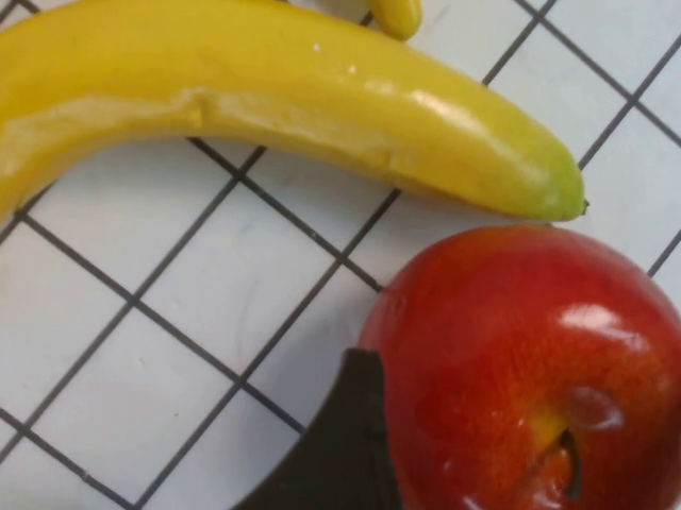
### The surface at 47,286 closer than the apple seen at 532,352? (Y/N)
N

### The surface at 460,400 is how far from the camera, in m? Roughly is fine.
0.13 metres

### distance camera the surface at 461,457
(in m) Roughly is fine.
0.13 metres

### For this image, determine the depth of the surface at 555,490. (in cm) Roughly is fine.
13 centimetres

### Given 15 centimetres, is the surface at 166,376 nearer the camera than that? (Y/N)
N

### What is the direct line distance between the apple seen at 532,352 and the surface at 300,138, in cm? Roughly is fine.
8 centimetres

